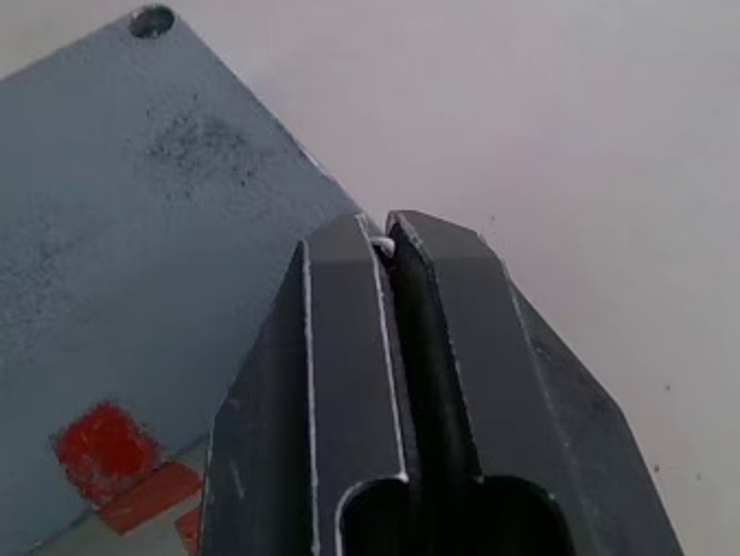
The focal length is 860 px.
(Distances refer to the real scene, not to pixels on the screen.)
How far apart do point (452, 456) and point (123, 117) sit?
8.0 centimetres

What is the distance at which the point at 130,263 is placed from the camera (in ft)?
0.352

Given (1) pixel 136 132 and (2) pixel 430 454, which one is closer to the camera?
(2) pixel 430 454

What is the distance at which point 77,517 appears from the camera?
0.289 feet

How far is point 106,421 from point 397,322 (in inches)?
1.44

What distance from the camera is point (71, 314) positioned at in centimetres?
10.3

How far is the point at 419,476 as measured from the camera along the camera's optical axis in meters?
0.063

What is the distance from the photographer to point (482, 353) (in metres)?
0.069

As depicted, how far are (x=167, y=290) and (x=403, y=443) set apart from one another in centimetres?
5.0

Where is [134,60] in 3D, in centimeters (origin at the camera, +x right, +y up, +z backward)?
(-3.6, 3.4, -12.8)

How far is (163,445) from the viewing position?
91 millimetres

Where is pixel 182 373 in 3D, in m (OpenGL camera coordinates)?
(-0.021, -0.011, -0.096)

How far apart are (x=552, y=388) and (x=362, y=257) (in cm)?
2.0

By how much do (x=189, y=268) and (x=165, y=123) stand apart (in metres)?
0.027

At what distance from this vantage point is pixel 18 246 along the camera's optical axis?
0.109 meters

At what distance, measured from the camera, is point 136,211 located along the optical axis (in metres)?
0.112

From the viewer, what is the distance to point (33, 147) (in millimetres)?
118

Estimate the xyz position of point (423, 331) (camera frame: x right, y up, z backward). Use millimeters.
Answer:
(4, -4, -74)

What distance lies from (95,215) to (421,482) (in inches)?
2.56
